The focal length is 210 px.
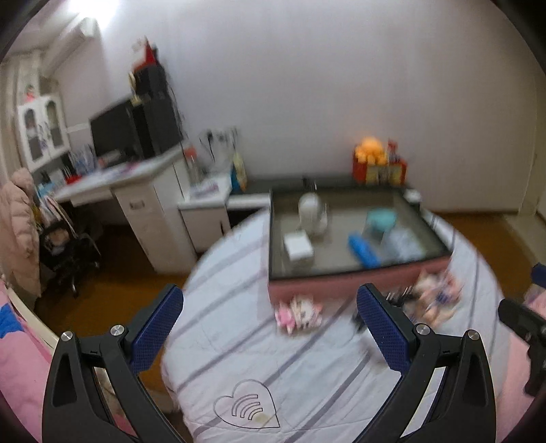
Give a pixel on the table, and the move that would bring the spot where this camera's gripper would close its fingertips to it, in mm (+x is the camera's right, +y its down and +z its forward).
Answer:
(239, 358), offset (-33, 119, 74)

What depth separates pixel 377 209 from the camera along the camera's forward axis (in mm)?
417

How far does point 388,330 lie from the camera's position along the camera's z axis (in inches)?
2.73

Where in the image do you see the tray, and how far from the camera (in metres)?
(341,285), 0.242 metres

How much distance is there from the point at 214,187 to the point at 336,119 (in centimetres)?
87.3

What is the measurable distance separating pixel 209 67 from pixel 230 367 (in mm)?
1432

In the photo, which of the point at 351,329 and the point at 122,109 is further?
the point at 122,109

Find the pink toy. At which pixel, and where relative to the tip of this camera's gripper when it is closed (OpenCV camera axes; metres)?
(299,312), offset (0.037, 0.068, 0.099)

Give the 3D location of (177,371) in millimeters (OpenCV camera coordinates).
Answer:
(-108, 176, 188)

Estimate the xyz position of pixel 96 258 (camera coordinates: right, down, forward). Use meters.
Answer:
(-1.538, 0.305, 1.397)

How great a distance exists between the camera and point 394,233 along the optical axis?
0.30 m

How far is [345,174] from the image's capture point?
135.2 cm

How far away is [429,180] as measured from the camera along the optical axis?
4.211 ft

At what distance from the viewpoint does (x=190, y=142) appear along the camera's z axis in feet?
4.26

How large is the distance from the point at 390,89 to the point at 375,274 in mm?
1358

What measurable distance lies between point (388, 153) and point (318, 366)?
1392 millimetres

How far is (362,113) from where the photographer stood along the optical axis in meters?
1.10

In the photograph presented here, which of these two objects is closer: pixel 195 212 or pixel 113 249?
pixel 195 212

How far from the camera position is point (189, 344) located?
0.22m

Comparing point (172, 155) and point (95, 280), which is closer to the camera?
point (172, 155)
